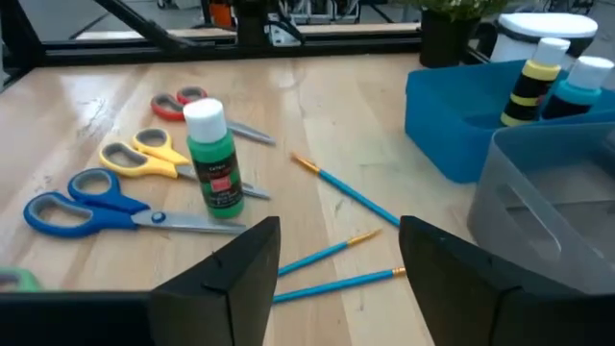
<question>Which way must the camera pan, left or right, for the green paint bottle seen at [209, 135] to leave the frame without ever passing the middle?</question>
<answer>Right.</answer>
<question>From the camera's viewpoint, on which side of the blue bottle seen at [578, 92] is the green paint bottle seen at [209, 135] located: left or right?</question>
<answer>Left.</answer>
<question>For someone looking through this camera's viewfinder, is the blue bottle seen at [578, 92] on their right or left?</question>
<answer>Right.</answer>
